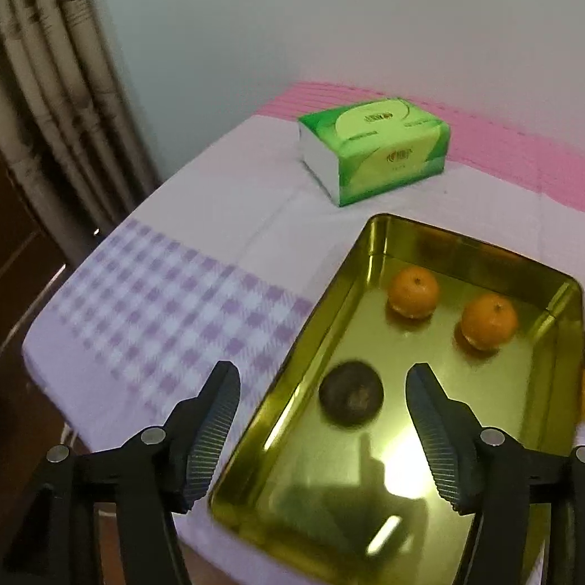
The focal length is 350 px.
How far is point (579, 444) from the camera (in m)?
0.174
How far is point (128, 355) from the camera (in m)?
0.249
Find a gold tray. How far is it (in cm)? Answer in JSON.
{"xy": [342, 504], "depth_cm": 17.7}
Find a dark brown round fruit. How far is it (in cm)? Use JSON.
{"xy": [352, 393], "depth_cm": 19.5}
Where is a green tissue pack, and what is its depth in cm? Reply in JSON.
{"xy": [370, 148], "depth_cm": 29.3}
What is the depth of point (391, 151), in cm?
30.4
